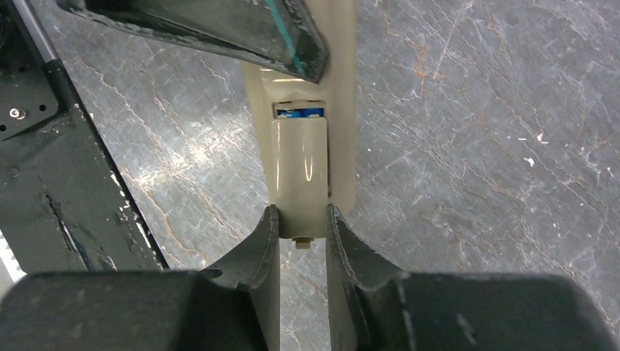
Q1. Find the depth of the spot at pixel x=118, y=19. (in centimetres) Digits only.
A1. 10.2

Q2. In this picture, how far from the camera is the spot at pixel x=586, y=315? (in centimetres) Digits only.
A2. 3.2

Q3. How far away from the viewer does the spot at pixel x=223, y=247 sit? (in centimetres) Digits only.
A3. 29.6

Q4. Range to the spot at pixel x=173, y=119? (in centimetres) Digits only.
A4. 29.7

